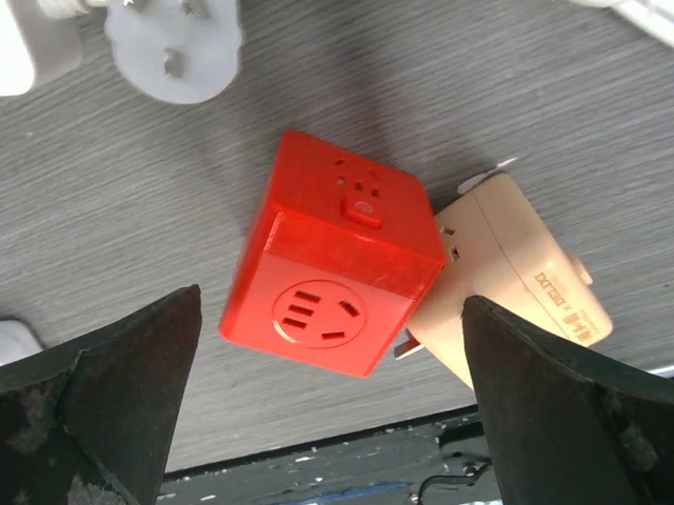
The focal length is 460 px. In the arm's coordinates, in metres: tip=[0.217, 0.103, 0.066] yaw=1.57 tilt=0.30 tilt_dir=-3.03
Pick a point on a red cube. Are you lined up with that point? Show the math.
Red cube: at (333, 263)
Spot straight below the gripper: (330, 305)
Offset right in the image ≈ 0.001 m
Offset up in the image ≈ 0.017 m
Image right, in the arm's axes = (cos(yaw), sin(yaw)) = (cos(1.57), sin(1.57)) = (0.001, 1.000)
Image up, in the arm's axes = (-sin(yaw), cos(yaw)) = (-1.000, 0.001)
Move = offset right × image right + offset up × image up = 0.001 × (0.001, 1.000) + 0.017 × (-1.000, 0.001) = (-0.017, 0.001) m
Target = tip + move = (0.217, 0.103) + (-0.017, 0.001) = (0.200, 0.104) m
Distance to move = √((-0.017)² + 0.001²) = 0.017 m
Lined up (within 0.02 m)? 0.017 < 0.02, so yes
